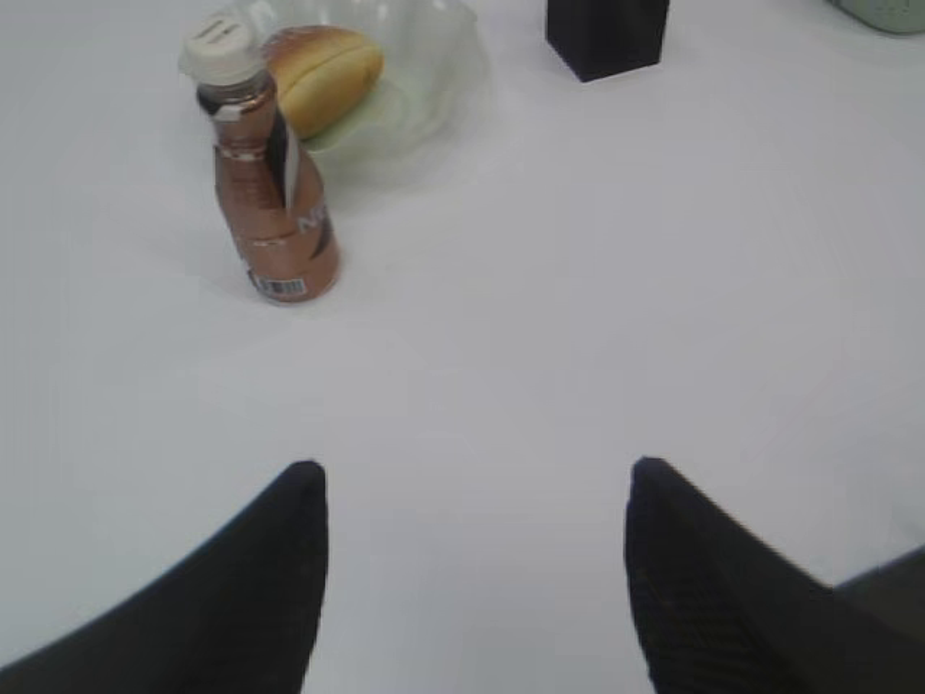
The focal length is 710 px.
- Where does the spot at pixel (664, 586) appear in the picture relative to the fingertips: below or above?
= Below
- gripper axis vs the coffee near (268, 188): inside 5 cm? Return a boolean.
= False
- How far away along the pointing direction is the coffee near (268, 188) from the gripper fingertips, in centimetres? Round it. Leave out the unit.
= 26
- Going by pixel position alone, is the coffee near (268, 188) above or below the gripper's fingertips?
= Above
